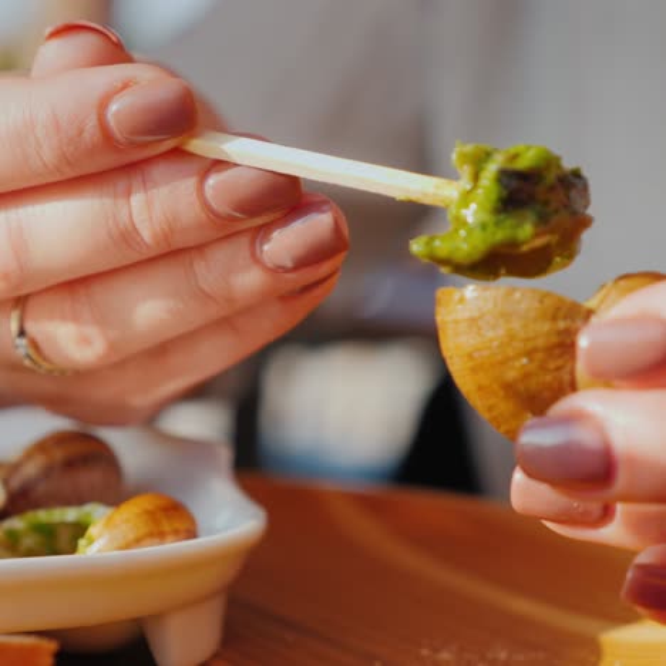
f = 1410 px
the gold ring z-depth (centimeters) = 30
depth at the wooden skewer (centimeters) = 25
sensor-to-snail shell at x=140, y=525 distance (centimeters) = 26
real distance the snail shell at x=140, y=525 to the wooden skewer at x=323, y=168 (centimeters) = 8
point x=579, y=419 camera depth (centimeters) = 22
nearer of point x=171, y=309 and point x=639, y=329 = point x=639, y=329
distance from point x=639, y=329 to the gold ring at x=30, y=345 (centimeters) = 14
